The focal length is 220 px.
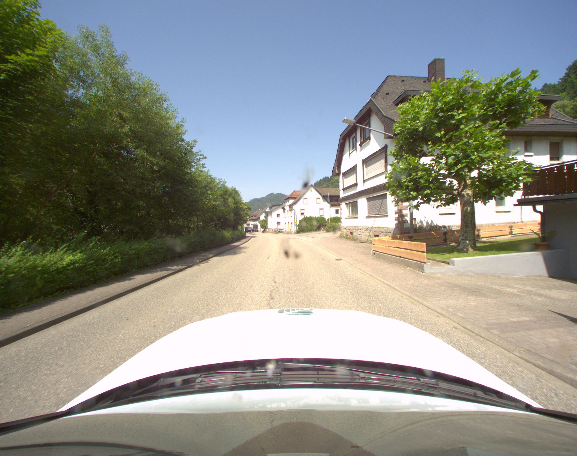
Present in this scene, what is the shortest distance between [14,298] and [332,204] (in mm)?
57203

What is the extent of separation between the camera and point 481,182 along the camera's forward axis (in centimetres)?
678

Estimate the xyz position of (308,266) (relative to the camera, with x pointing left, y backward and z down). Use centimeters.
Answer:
(-63, -842, 153)

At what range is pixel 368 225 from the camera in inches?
642

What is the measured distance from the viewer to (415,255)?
6.81m

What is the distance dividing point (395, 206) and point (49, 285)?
14.5 metres

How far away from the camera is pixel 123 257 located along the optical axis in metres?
7.69

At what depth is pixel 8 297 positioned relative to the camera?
4.52 m

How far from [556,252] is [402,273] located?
183 inches

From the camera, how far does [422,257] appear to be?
7.94 metres

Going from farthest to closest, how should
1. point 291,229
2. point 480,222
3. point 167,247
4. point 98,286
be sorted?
point 291,229 → point 480,222 → point 167,247 → point 98,286

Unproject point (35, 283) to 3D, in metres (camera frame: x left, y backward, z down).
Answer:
(6.05, -5.09, 1.33)

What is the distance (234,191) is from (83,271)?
41.4 m

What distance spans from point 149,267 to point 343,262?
8.25 meters

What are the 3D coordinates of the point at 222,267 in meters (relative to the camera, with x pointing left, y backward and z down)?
(2.99, -9.21, 1.70)

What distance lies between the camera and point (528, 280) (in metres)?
5.87

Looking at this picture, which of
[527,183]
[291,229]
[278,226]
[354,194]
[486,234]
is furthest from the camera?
[278,226]

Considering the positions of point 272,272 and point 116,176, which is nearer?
point 272,272

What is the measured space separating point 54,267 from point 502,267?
40.3 ft

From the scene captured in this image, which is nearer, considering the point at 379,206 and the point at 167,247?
the point at 167,247

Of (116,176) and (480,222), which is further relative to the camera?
(480,222)

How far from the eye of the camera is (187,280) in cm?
699

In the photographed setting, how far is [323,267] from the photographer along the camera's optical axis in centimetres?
815
